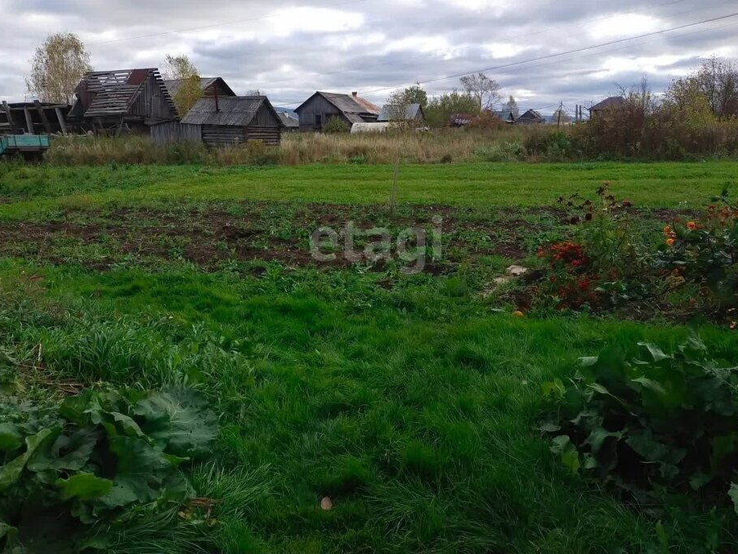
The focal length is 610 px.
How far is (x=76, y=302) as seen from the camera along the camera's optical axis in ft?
16.4

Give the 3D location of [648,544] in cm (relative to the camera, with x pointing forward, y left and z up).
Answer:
(222, -101, -97)

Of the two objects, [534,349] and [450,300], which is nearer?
[534,349]

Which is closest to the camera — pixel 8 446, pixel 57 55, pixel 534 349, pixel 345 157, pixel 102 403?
pixel 8 446

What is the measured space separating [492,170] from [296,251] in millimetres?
12832

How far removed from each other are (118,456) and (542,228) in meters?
7.44

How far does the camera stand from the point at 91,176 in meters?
19.2

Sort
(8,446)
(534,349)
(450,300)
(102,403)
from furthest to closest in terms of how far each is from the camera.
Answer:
(450,300)
(534,349)
(102,403)
(8,446)

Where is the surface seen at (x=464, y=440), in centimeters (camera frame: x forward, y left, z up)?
(303, -47, -81)

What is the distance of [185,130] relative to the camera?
1304 inches

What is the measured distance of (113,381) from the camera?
11.8ft

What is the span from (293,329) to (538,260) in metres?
2.89

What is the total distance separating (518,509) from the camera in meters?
2.53

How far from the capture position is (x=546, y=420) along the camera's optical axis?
10.2ft

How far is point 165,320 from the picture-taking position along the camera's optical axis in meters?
4.84

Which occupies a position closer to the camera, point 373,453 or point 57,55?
point 373,453

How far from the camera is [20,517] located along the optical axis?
2.25 m

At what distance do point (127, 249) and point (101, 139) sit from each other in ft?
77.9

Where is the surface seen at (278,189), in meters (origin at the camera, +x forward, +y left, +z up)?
(15.05, 2.20, 2.13)

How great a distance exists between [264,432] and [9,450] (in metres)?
1.23

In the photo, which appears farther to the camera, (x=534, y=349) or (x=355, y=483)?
(x=534, y=349)

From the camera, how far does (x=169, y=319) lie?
488cm

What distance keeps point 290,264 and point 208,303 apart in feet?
5.16
